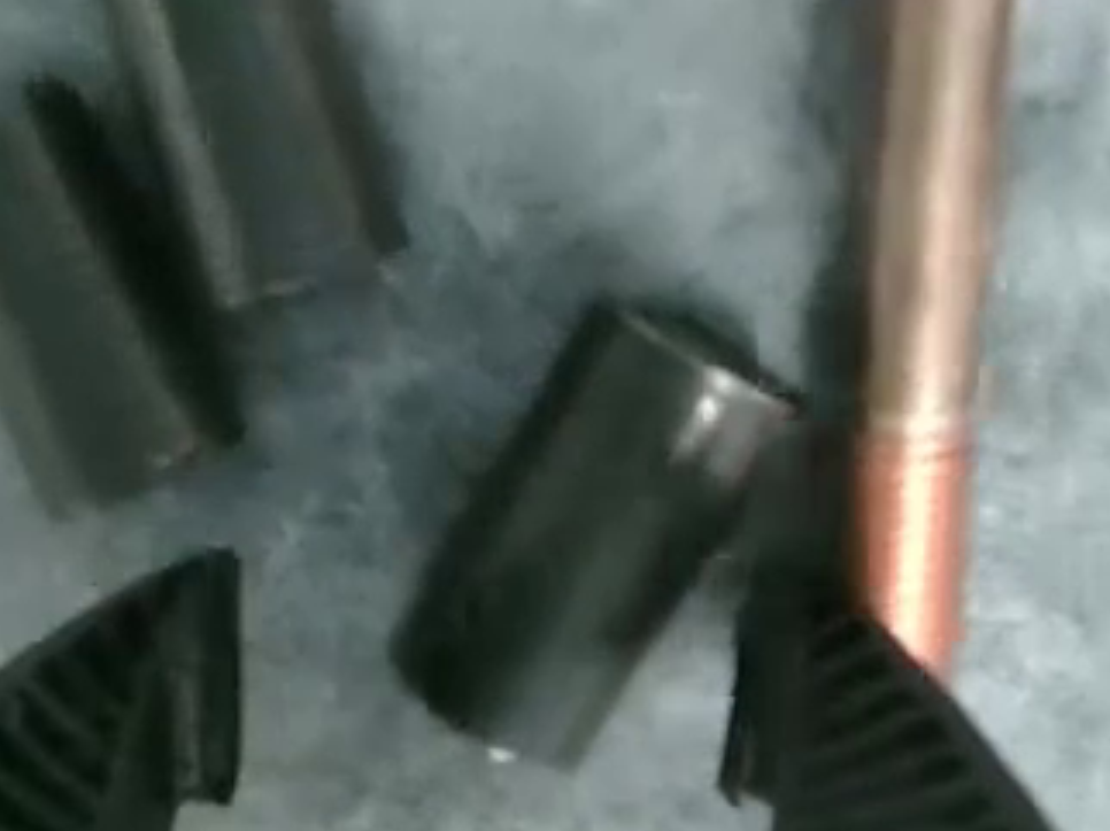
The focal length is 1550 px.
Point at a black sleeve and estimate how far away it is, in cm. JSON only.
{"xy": [594, 529], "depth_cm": 11.4}
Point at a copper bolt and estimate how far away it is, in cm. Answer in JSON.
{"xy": [929, 174], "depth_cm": 11.0}
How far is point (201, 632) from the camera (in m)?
0.12
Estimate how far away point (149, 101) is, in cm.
12.1
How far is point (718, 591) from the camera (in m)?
0.12
